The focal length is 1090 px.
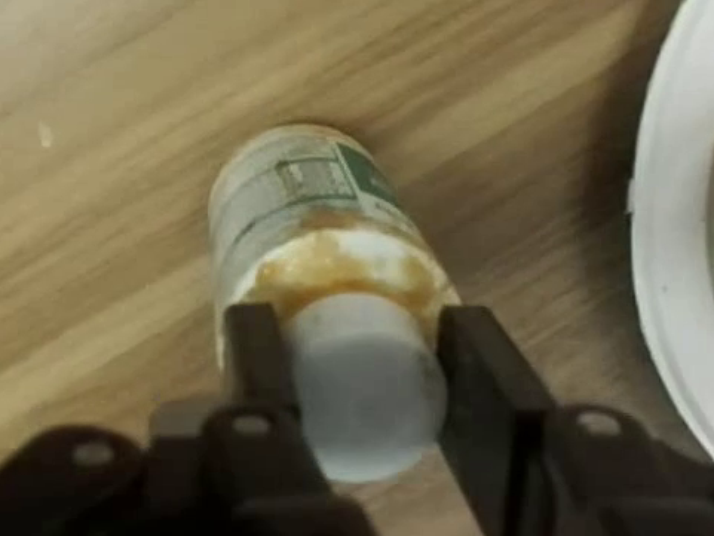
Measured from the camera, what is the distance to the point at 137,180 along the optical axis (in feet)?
0.835

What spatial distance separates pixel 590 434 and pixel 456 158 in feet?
0.441

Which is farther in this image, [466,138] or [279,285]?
[466,138]

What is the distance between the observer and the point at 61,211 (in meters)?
0.256

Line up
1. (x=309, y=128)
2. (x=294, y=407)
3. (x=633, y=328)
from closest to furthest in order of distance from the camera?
(x=294, y=407), (x=309, y=128), (x=633, y=328)

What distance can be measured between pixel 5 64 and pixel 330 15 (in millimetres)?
75

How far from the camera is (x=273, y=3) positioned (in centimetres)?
24.2

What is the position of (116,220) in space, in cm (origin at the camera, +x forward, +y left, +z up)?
(25.8, 5.8, 1.1)

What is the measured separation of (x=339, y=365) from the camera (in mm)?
164

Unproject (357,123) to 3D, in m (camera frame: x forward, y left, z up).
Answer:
(0.254, 0.000, 0.033)

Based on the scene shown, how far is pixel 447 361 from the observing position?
0.170 meters

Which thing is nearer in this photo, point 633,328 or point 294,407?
point 294,407

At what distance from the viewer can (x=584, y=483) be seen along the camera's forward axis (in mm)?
122

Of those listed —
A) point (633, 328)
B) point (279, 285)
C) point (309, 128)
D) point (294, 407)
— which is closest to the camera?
point (294, 407)

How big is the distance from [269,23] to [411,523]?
0.137 metres

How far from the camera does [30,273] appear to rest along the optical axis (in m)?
0.261

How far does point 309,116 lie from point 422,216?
3.6cm

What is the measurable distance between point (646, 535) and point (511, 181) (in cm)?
16.3

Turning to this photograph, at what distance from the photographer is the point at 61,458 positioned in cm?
11.4

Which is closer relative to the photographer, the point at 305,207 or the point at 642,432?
the point at 642,432

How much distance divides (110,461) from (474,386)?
60mm

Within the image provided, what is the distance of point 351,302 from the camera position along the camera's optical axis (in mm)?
168

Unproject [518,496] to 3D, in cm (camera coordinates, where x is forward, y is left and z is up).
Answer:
(14.4, -2.0, -2.9)
